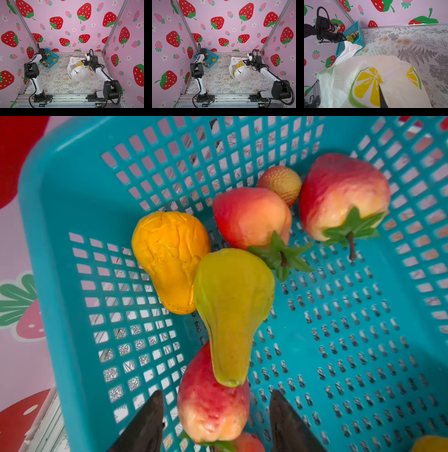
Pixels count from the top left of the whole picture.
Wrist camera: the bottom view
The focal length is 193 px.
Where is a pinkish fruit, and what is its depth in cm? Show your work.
Location: (212, 412)
Edge pixels: (184, 375), (241, 431)
Apparent span = √((241 − 184)² + (431 − 375)²) = 80 px
Actual span ≈ 5.5 cm
Depth = focal length × actual span / apparent span = 193 × 5.5 / 80 = 13.3 cm
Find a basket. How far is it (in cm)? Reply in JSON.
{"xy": [48, 243], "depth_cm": 11.4}
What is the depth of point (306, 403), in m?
0.170
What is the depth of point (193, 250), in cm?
15.1
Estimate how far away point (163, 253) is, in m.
0.146
